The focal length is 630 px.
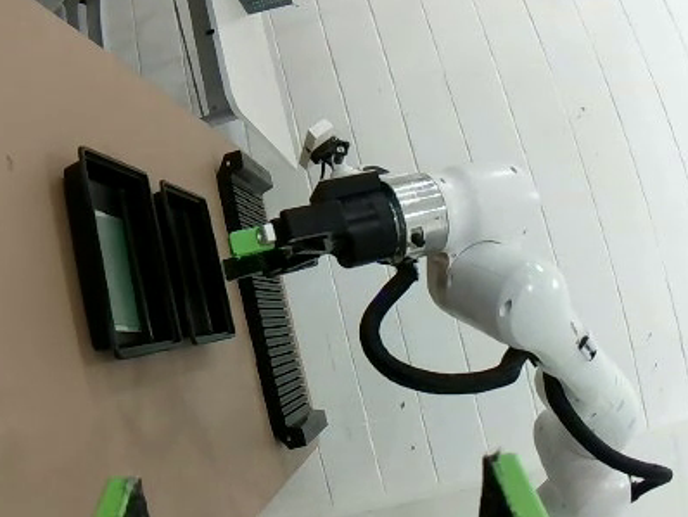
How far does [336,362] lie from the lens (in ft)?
6.934

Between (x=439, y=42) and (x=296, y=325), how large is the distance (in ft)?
3.755

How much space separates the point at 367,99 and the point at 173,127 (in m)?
1.459

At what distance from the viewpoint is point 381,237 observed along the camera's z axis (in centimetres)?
58.1

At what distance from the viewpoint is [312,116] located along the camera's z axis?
2228mm

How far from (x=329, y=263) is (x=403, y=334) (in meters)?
0.352

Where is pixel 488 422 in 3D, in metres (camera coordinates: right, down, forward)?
(0.484, 0.546, 2.004)

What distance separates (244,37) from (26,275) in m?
1.188

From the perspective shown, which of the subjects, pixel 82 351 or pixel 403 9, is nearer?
pixel 82 351

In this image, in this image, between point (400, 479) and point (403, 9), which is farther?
point (403, 9)

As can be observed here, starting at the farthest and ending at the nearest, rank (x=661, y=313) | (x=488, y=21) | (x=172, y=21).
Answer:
(x=172, y=21)
(x=488, y=21)
(x=661, y=313)

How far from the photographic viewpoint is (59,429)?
421 millimetres

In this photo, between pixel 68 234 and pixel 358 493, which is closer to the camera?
pixel 68 234

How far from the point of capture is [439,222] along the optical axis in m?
0.598

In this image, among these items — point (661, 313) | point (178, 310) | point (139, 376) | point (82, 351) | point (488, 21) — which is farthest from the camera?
point (488, 21)

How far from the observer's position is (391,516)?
202.3cm

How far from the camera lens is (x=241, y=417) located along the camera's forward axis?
801 mm

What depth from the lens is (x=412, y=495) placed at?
202.7 centimetres

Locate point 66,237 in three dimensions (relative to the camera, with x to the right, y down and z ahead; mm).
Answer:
(-239, -19, 504)

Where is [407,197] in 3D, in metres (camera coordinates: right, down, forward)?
(0.060, -0.058, 0.595)

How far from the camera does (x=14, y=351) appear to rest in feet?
1.300

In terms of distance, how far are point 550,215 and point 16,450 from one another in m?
1.928

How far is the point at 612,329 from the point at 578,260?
0.262 meters
